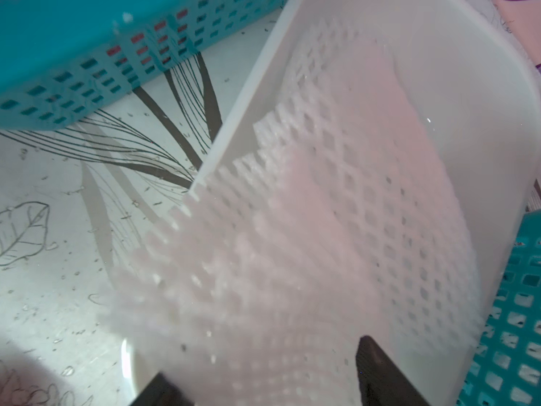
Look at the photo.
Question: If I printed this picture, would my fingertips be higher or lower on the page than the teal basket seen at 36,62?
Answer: lower

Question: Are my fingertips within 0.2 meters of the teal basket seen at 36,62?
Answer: yes

